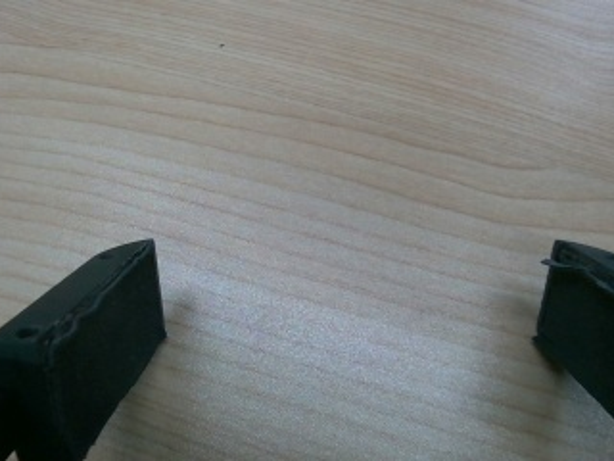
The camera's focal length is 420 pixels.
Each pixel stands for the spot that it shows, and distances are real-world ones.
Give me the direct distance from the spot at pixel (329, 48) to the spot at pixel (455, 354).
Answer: Somewhere around 10.4 centimeters.
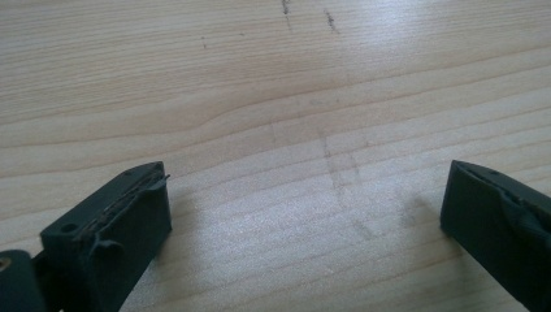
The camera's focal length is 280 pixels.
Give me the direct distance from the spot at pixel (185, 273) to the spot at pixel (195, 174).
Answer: Somewhere around 3.6 centimeters.
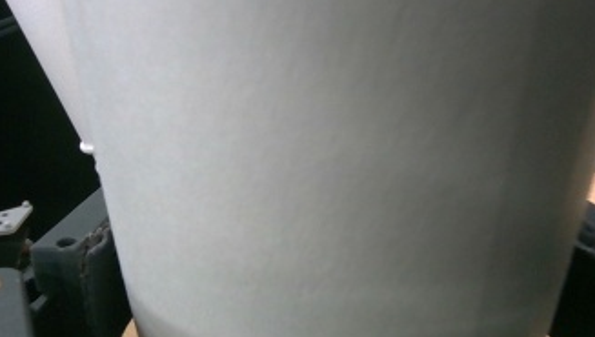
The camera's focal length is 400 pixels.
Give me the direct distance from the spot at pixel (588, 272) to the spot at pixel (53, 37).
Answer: Somewhere around 21.2 centimeters.
